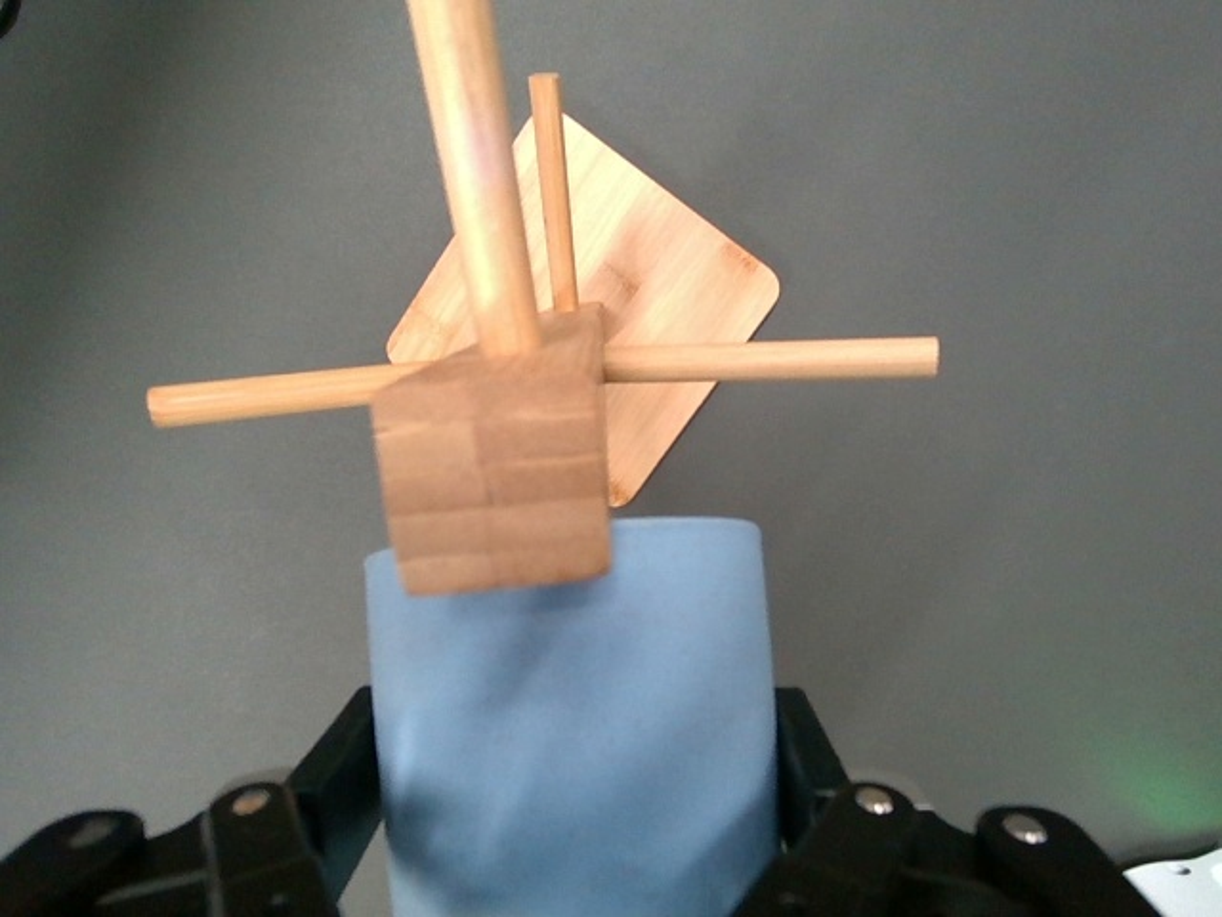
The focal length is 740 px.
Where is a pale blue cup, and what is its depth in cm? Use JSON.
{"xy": [579, 734], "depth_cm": 11.9}
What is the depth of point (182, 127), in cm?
39.2
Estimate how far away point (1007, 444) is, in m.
0.441
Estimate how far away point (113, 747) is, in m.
0.476
